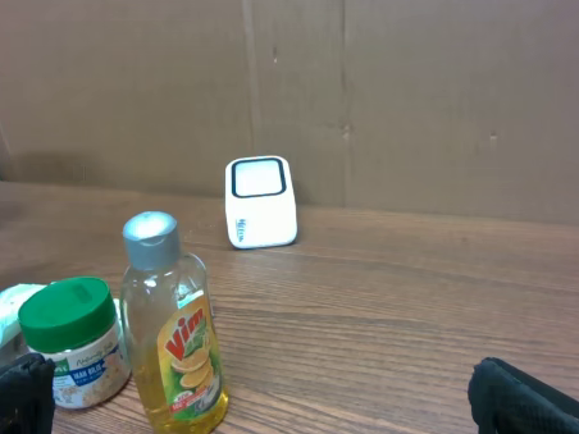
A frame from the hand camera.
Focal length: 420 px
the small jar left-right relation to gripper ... Left.
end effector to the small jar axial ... 17.2 cm.
